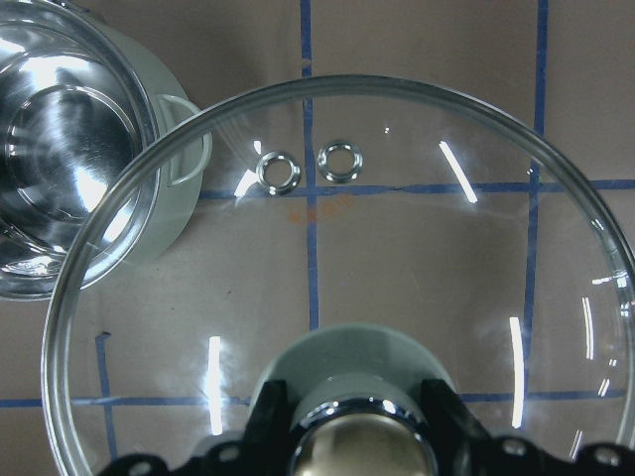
farther from camera: the spot at pixel (422, 400) than the spot at pixel (497, 305)?
No

Tell me: the spot at pixel (445, 218) or the spot at pixel (287, 397), which is nearer the camera?
The spot at pixel (287, 397)

If I'm looking through this camera, how far away is the spot at pixel (368, 326)?
151 mm

Is the spot at pixel (169, 232) at less than 240 mm from the camera?
No

what is distance of the spot at pixel (319, 49) to the camera
468 mm

The spot at pixel (422, 400) to the spot at pixel (497, 305), how far?
385 mm

